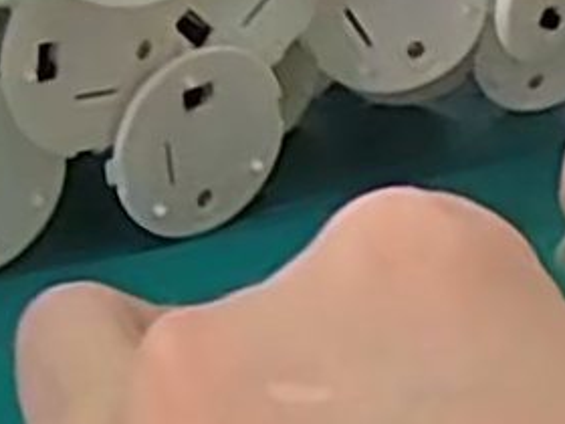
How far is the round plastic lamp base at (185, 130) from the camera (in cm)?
27.3
